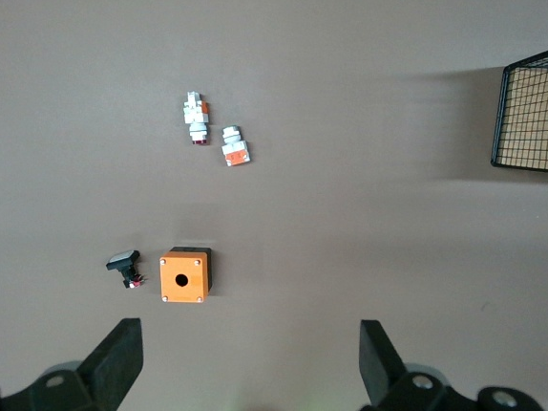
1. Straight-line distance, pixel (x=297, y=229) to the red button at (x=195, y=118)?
25.2 centimeters
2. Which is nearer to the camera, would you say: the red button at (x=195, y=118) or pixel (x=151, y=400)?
the red button at (x=195, y=118)
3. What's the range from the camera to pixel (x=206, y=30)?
60.0 centimeters
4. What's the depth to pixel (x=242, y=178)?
63.8 centimeters
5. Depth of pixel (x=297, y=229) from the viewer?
64.6 centimeters
